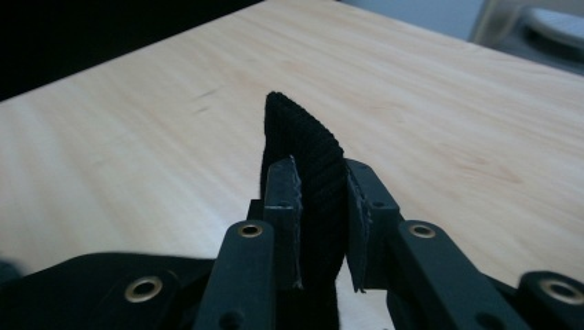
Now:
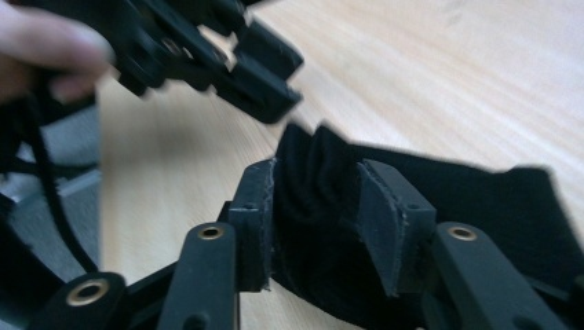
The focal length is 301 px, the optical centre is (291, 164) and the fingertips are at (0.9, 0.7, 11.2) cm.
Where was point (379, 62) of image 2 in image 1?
[128, 157]
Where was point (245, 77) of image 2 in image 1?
out of view
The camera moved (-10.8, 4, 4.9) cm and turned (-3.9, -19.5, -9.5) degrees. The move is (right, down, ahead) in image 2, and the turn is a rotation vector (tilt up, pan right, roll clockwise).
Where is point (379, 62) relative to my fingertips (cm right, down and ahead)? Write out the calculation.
Same point in image 1: (128, 157)
Lens distortion: small
Corrected for the turn = (128, 157) rotated by (3.9, 19.5, 9.5) degrees = (247, 122)
Shift in x = 247 - 379 = -132 px
Pixels from centre = 247 - 291 = -44 px
Depth = (focal length · move right - pixels from centre · move ahead) / shift = (301 · (-10.8) - (-44) · 4.9) / (-132) = (-3250.8 - (-215.6)) / (-132) = -3035.2 / (-132) = 23.0 cm
Right of the camera = (x - centre x) · depth / focal length = (379 - 291) · 23.0 / 301 = 6.7 cm
Down from the camera = (y - centre y) · depth / focal length = (62 - 164) · 23.0 / 301 = -7.8 cm
From the fingertips = (right, down, depth) - fingertips = (6.7, -7.8, 23.0) - (0.9, 0.7, 11.2) = (5.8, -8.5, 11.8) cm
Between the fingers? no
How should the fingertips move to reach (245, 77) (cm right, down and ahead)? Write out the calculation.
Same point in image 1: out of view, so can't triangulate
Depth by eye ≈ 13.9 cm
Right of the camera = (x - centre x) · depth / focal length = (245 - 291) · 13.9 / 301 = -2.1 cm
Down from the camera = (y - centre y) · depth / focal length = (77 - 164) · 13.9 / 301 = -4.0 cm
From the fingertips = (right, down, depth) - fingertips = (-2.1, -4.0, 13.9) - (0.9, 0.7, 11.2) = (-3.0, -4.7, 2.7) cm
Between the fingers? no
